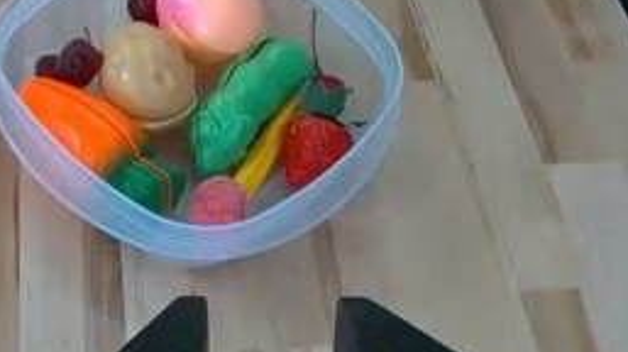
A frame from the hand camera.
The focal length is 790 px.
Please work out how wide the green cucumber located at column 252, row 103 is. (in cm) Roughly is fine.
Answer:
Best guess: 3 cm.
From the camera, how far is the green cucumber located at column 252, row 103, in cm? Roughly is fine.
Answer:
I'd estimate 36 cm.
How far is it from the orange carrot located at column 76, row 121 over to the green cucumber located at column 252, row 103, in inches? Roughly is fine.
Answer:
I get 3 in.
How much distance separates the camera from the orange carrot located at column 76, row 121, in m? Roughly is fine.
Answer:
It's 0.34 m away.
